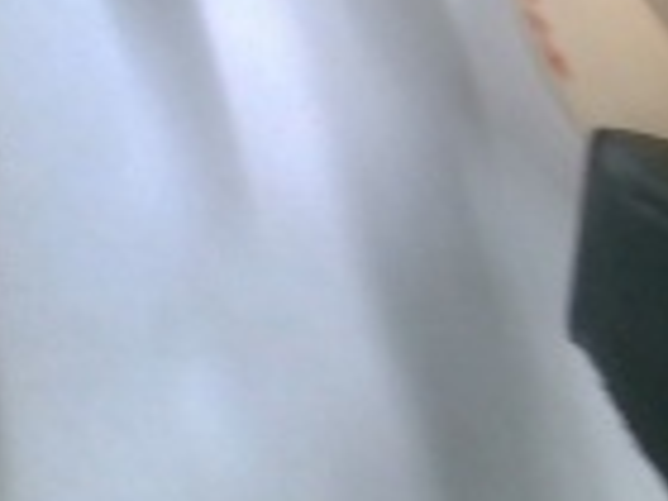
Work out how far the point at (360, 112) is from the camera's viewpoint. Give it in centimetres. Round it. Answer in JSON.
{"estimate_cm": 14}
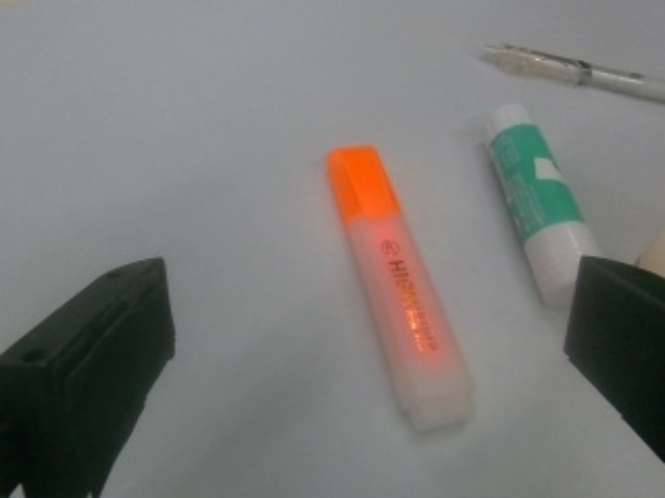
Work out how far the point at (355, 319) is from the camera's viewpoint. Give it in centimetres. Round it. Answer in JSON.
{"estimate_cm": 17}
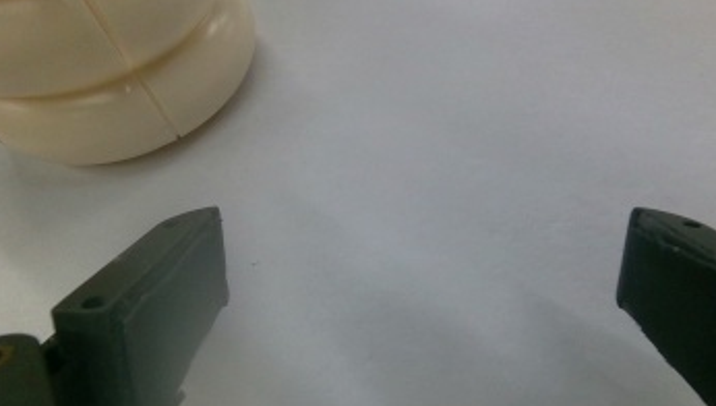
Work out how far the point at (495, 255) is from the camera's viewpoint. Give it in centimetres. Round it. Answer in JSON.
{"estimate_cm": 13}
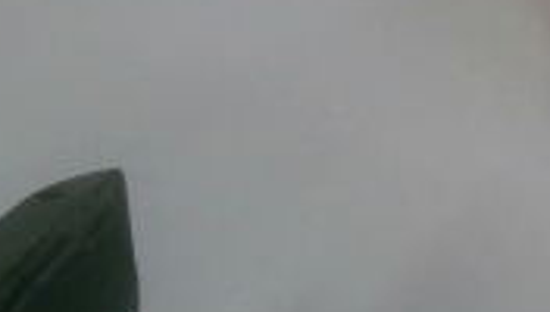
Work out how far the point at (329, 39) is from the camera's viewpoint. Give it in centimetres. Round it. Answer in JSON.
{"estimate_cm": 20}
